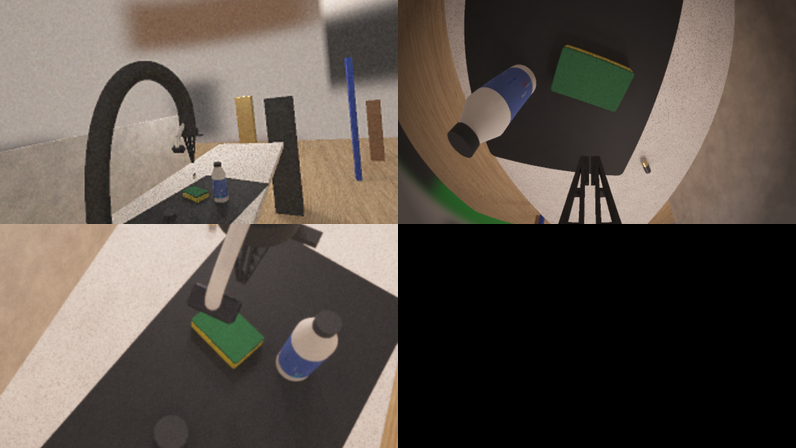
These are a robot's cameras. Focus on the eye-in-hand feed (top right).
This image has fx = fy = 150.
Estimate the distance between the camera and the battery at (645,165). Use centimeters.
Measured from the camera, the battery at (645,165) is 29.5 cm away.
which one closer to camera, point (620,53) or point (750,168)?
Of point (620,53) and point (750,168), the lower depth value goes to point (620,53).
Tell me: the bottle at (492,109) or the sponge at (591,78), which is nearer the camera?
When the bottle at (492,109) and the sponge at (591,78) are compared by distance to the camera, the closer is the bottle.
Taking depth into account, what's the distance between the sponge at (591,78) and the bottle at (492,109)? Use centimeters.
The estimated distance from the bottle at (492,109) to the sponge at (591,78) is 11.9 cm.
depth from camera for point (434,68)
Use centimeters.
The depth of point (434,68) is 79.1 cm.
I need to know which is nearer the camera, point (568,25) or point (683,114).
In this photo, of point (568,25) and point (683,114), the one closer to the camera is point (568,25).
Tell me how far into the scene point (616,74) sits, measured from the camera. Use centimeters.
The depth at point (616,74) is 18.1 cm.
I want to know how far point (566,24) is from the camera. Use centimeters.
Seen from the camera, point (566,24) lies at a depth of 16.7 cm.
